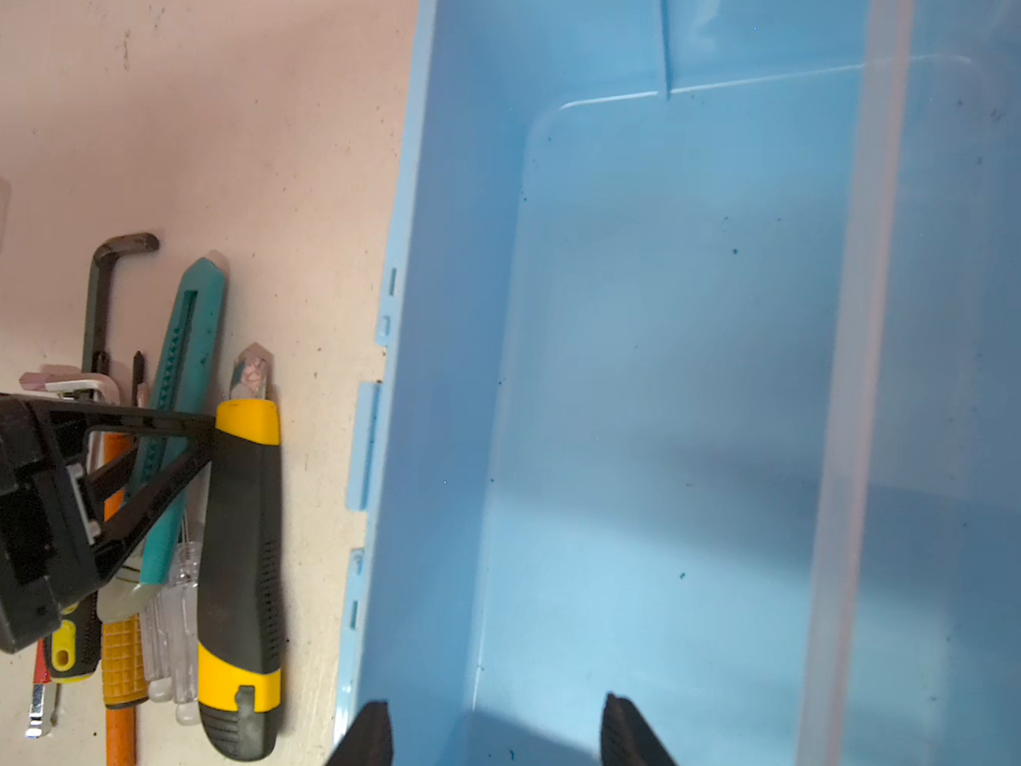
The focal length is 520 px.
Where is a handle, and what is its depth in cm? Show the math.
Location: (238, 610)
Edges: (199, 580), (279, 580)
Apparent size = 279 - 199 = 80 px
True size ≈ 3.5 cm
Distance = focal length · true size / apparent size = 520 · 3.5 / 80 = 22.8 cm
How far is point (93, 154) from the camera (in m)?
0.300
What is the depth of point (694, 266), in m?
0.171
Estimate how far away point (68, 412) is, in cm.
17.7
